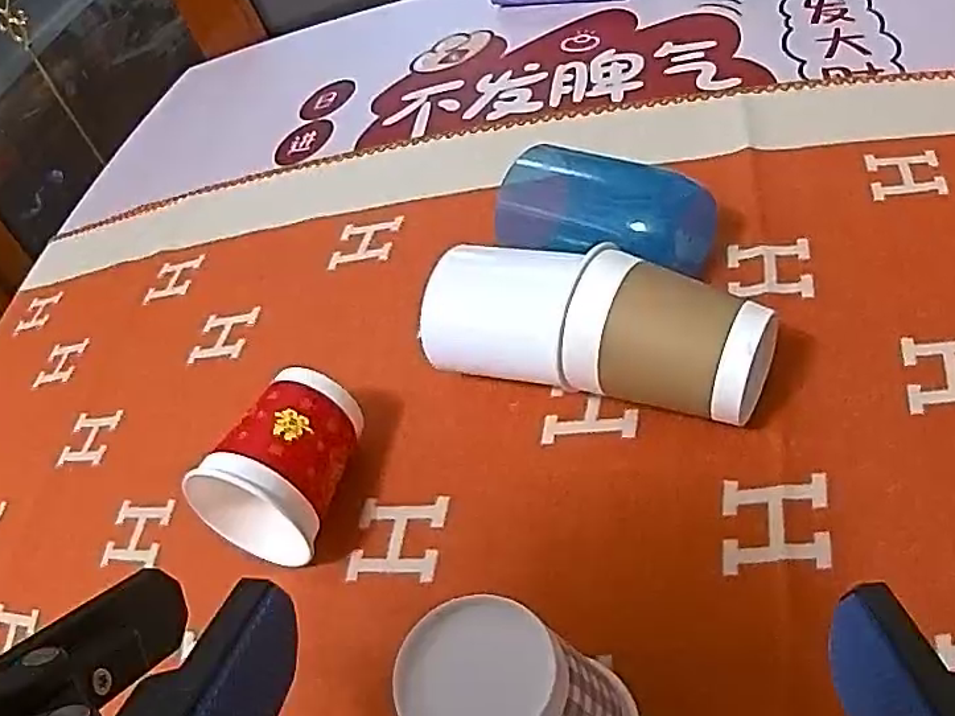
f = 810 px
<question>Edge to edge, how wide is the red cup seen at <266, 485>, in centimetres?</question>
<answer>6.0</answer>
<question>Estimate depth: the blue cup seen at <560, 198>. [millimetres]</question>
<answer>428</answer>
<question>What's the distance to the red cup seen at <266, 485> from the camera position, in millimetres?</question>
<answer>352</answer>
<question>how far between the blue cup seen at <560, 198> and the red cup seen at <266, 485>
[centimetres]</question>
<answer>21.3</answer>
